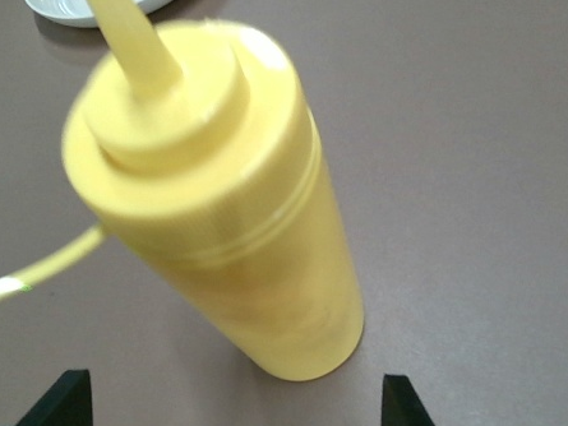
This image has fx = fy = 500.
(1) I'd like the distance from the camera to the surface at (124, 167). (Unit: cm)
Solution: approx. 10.7 cm
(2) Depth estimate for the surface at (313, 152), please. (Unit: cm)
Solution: approx. 12.3 cm
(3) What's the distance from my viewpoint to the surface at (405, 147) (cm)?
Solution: approx. 29.0 cm
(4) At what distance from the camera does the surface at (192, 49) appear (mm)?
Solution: approx. 112 mm
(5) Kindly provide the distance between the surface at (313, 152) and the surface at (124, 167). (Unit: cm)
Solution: approx. 4.5 cm
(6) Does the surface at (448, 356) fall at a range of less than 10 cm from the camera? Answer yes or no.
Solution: no
